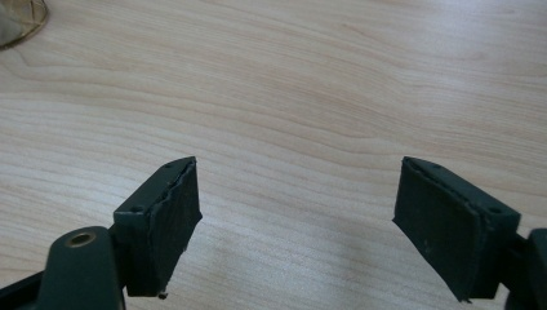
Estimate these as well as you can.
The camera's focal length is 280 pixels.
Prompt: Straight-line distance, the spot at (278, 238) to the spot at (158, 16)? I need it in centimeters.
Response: 18.9

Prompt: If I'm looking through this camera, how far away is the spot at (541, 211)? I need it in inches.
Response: 5.2

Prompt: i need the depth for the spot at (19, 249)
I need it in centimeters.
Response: 12.2

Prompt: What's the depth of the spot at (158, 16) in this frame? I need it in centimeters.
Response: 21.1

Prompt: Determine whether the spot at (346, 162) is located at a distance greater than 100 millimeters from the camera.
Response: Yes.

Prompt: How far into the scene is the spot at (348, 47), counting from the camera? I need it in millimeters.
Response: 193

